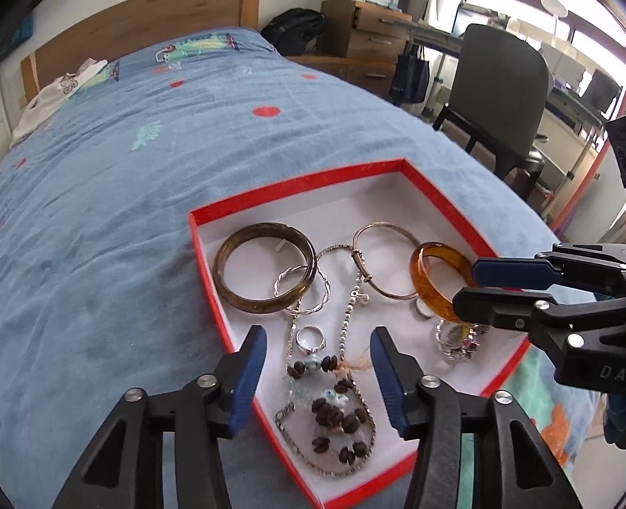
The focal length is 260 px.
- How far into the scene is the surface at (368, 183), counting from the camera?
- Roughly 9.2 in.
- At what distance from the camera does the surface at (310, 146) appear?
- It's roughly 11.5 in from the lens.
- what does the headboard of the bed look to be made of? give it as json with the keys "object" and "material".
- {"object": "headboard", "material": "wood"}
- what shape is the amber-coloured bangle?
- round, like a ring
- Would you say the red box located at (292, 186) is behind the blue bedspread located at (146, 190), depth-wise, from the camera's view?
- No.
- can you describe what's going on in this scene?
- an open box of jewellery, with bangles, a ring and a beaded piece inside, is sitting on a bed with a blue patterned cover. black and blue gripper fingers reach in from the bottom and right edges. behind the bed there's a chair, a desk and some wooden drawers.
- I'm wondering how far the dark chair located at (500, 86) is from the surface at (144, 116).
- Best guess: 41.4 in.
